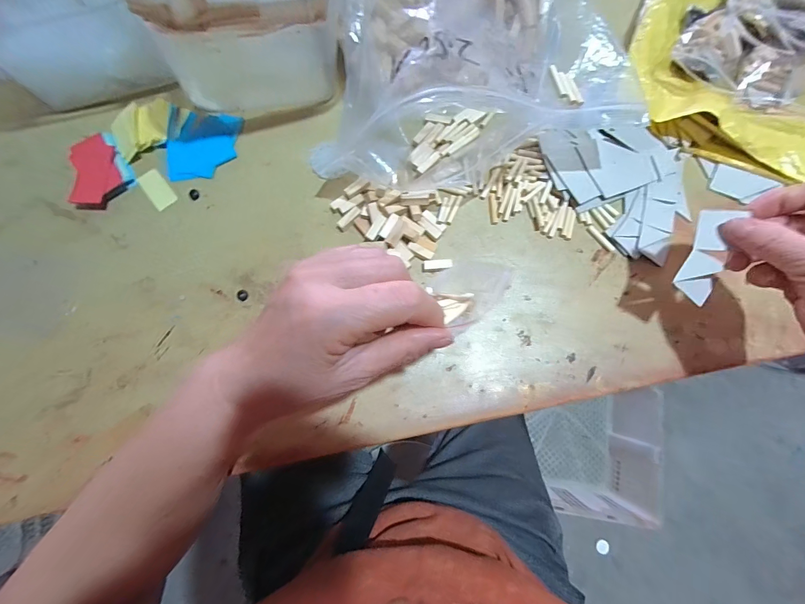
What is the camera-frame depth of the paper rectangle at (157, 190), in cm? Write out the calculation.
Edge pixels: (145, 173), (169, 206)
Actual span across the view ≈ 4.0 cm
Span in the image = √((169 - 145)² + (206 - 173)²) = 41 px
Focal length ≈ 340 px
Distance from the camera = focal length · actual span / span in the image = 340 · 4.0 / 41 = 33.2 cm
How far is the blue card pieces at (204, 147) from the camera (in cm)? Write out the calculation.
Edge pixels: (166, 153), (237, 153)
Actual span across the view ≈ 7.2 cm
Span in the image = 237 - 166 = 71 px
Distance from the camera = focal length · actual span / span in the image = 340 · 7.2 / 71 = 34.5 cm
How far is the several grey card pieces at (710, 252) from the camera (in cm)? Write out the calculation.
Edge pixels: (740, 210), (696, 305)
Actual span across the view ≈ 7.8 cm
Span in the image = √((740 - 696)² + (305 - 210)²) = 105 px
Distance from the camera = focal length · actual span / span in the image = 340 · 7.8 / 105 = 25.3 cm
